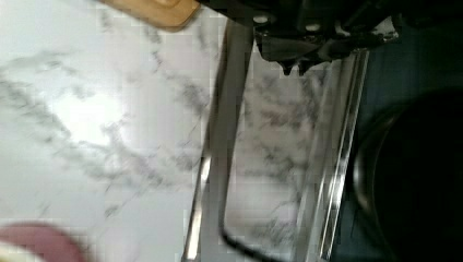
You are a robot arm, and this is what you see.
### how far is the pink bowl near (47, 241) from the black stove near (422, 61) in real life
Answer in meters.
0.381 metres.

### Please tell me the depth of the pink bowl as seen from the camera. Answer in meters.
0.266 metres.

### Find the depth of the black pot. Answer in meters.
0.319 metres.

